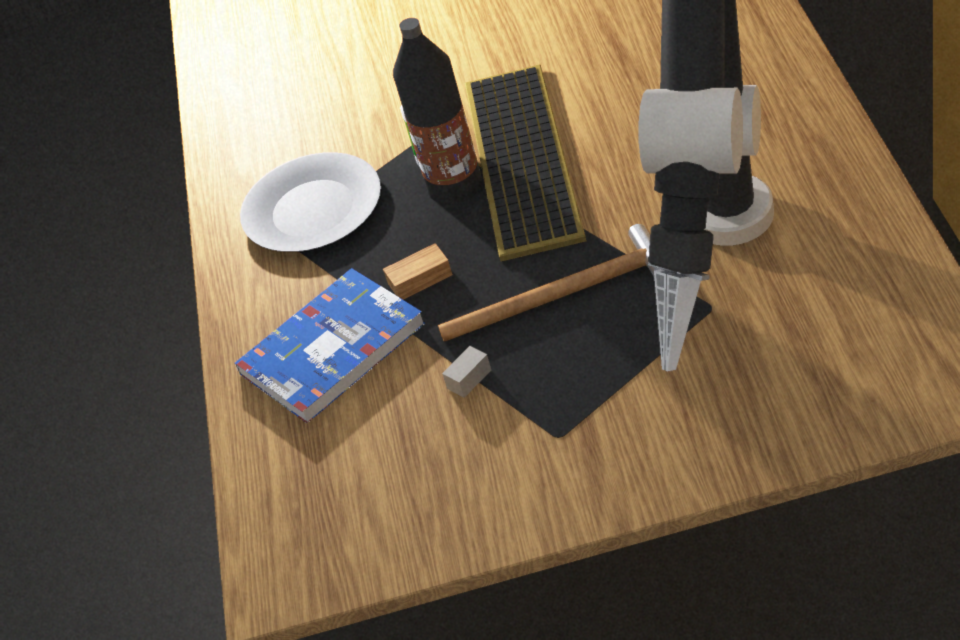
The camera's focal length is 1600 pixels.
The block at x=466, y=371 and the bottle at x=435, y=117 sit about 0.41 metres from each other.
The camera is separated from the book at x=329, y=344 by 2.28 metres.
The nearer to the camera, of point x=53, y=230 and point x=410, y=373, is point x=410, y=373.
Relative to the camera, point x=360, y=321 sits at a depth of 2.30 metres.
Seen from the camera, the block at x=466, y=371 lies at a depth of 2.18 metres.
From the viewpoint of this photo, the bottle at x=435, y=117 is 2.35 metres away.
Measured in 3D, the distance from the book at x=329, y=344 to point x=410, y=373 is 0.13 metres.
